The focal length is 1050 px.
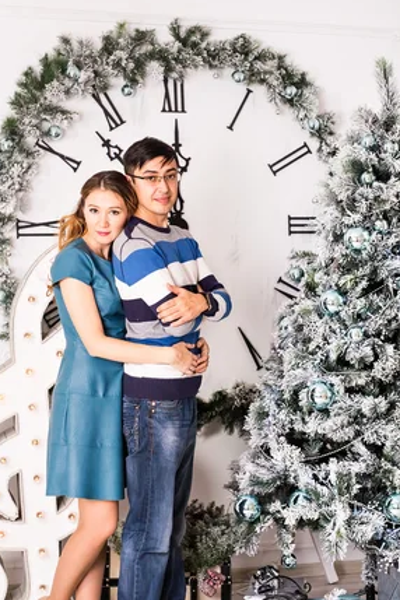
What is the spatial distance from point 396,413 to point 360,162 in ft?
2.34

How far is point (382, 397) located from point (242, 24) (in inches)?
62.4

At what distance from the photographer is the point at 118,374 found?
2.84 metres

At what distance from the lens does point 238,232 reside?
12.4 feet

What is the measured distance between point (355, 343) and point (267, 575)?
76 centimetres

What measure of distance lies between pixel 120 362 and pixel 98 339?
133mm

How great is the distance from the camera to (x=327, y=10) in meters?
3.90

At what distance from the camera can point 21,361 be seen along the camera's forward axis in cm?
326

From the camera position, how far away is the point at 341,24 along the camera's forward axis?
391 centimetres

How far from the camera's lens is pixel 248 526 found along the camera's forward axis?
2924mm

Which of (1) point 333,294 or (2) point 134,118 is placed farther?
(2) point 134,118

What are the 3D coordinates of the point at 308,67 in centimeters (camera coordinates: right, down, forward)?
(39, -84, 386)

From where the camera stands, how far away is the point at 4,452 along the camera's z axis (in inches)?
127

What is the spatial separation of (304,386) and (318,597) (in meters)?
0.87

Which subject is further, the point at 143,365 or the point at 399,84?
the point at 399,84

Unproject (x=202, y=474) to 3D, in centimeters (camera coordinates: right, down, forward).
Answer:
(1, 63, 377)

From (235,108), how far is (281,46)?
29 cm

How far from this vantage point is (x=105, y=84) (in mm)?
3642

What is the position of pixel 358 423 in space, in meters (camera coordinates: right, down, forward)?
(0.44, 0.34, 2.91)

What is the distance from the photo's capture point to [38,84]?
3.57m

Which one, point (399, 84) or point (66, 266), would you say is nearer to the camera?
point (66, 266)
